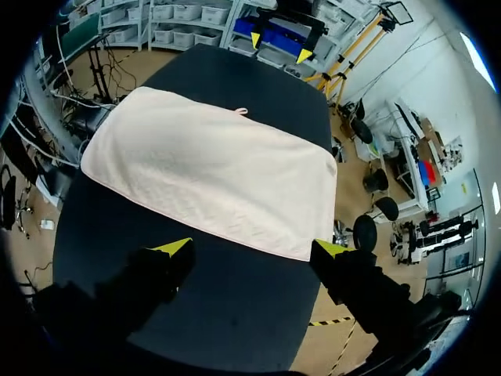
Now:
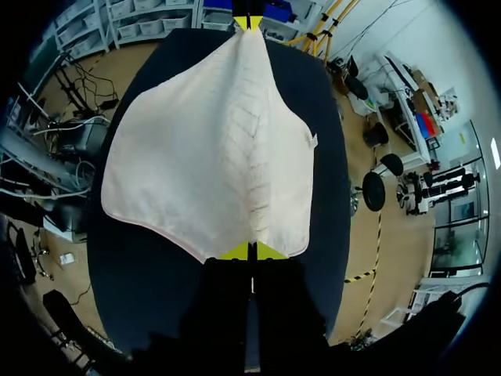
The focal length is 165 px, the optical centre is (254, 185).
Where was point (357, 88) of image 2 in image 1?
[362, 131]
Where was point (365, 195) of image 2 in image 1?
[355, 237]
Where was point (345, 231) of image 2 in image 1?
hidden
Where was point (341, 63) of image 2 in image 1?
[352, 107]
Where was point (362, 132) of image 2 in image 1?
[363, 178]
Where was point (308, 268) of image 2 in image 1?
[268, 287]
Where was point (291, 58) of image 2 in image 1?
[295, 87]
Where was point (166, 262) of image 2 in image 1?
[125, 236]
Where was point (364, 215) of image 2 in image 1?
hidden
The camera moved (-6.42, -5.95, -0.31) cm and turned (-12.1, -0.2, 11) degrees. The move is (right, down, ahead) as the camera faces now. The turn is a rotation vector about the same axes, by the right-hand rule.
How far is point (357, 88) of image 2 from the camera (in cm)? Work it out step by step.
In image 1: (362, 131)
Lens distortion: too large to triangulate
Depth by eye ≈ 114.6 cm
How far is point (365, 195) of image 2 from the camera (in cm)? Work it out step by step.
In image 1: (355, 237)
Lens distortion: too large to triangulate
Depth by eye ≈ 101.7 cm
